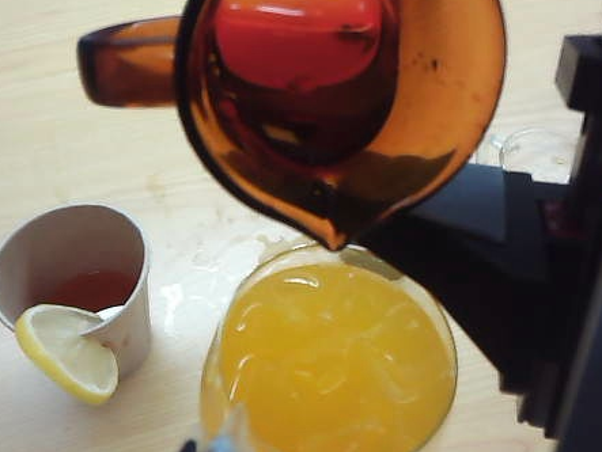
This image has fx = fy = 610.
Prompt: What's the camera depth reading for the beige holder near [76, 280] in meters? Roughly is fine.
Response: 0.35 m.

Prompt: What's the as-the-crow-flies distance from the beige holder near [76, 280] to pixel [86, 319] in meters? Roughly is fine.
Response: 0.07 m.

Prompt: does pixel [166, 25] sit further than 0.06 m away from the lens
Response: Yep.

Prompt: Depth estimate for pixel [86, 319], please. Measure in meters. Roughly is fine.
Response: 0.28 m.

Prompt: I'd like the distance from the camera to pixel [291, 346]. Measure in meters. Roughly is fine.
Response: 0.17 m.

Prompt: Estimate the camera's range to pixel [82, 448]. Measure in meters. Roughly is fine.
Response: 0.33 m.

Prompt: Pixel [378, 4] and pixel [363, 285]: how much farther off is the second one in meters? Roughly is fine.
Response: 0.06 m.

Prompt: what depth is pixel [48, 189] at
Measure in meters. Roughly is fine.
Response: 0.42 m.

